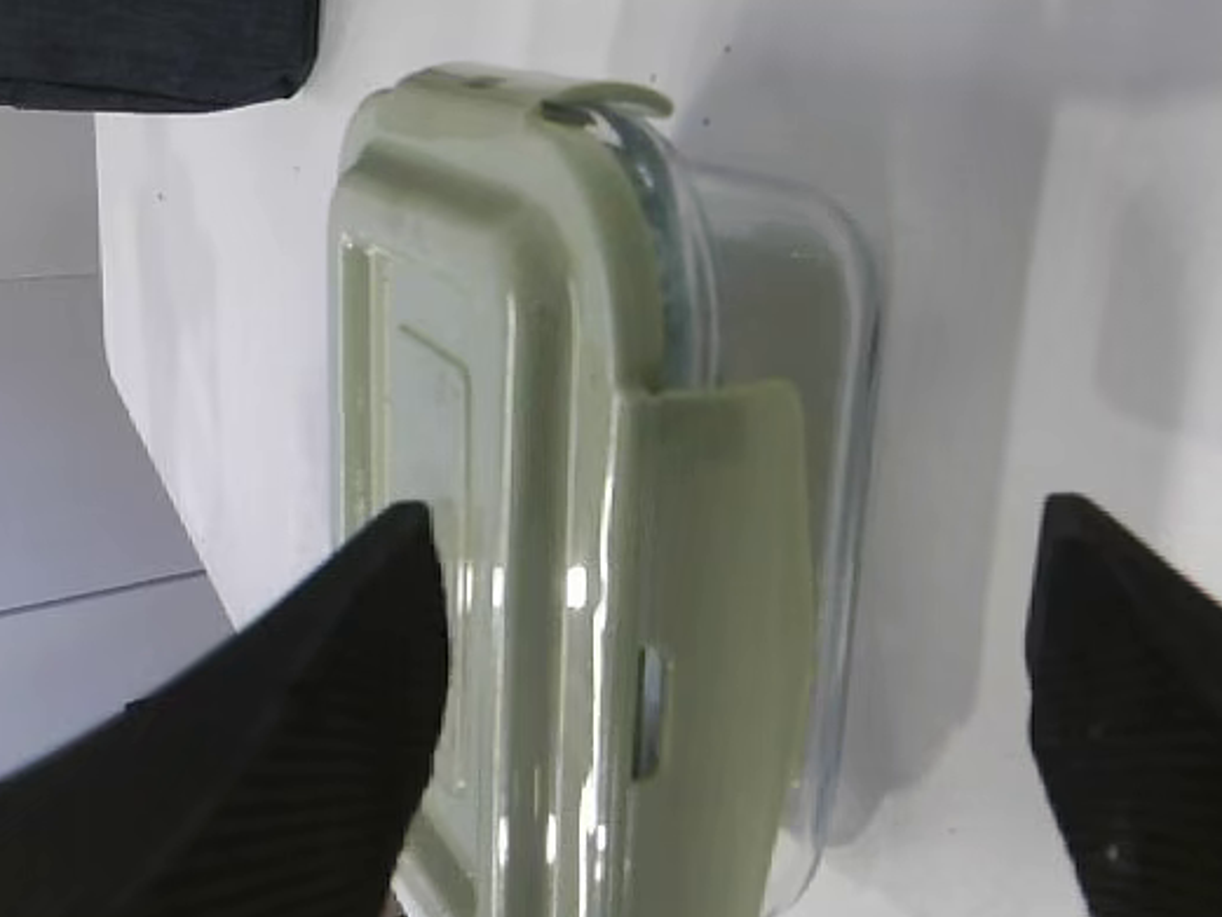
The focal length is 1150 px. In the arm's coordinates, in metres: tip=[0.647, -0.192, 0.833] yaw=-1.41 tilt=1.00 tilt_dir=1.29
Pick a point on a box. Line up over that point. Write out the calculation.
Box: pixel (580, 540)
Spot straight below the gripper: (1041, 511)
Offset right in the picture ≈ -0.029 m
Offset up in the picture ≈ -0.001 m
Picture right, in the arm's axes = (cos(yaw), sin(yaw)) = (cos(-1.41), sin(-1.41)) = (0.160, -0.987)
Picture up, in the arm's axes = (-sin(yaw), cos(yaw)) = (0.987, 0.160)
Move = offset right * picture right + offset up * picture up = -0.029 * (0.160, -0.987) + (-0.001) * (0.987, 0.160) = (-0.006, 0.028) m
Target = tip + move = (0.647, -0.192) + (-0.006, 0.028) = (0.641, -0.164) m
Length of the move = sqrt((-0.006)^2 + 0.028^2) = 0.029 m
Lined up to begin with (within 0.02 m)? 0.029 >= 0.02, so no
